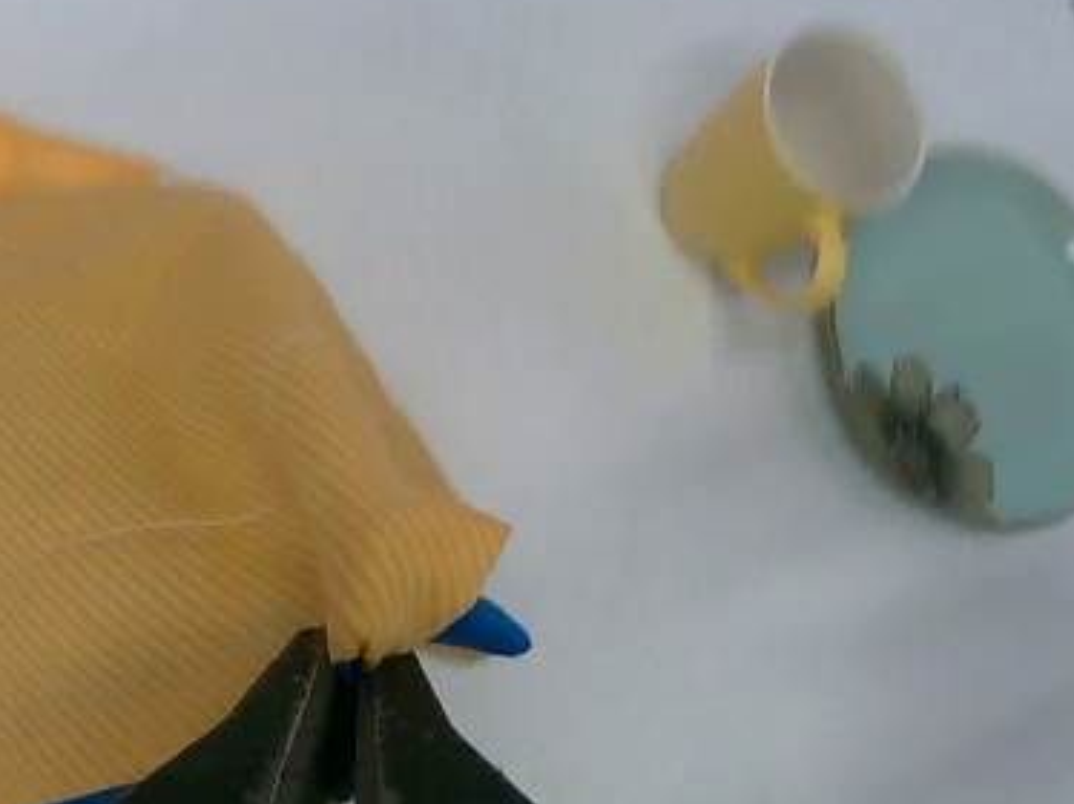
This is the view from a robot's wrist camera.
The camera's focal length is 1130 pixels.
need width of the yellow cup
I need it in cm. Just the number. -> 7.6
Camera-to-teal plate range? I need it in cm. Just the number. -> 55.2
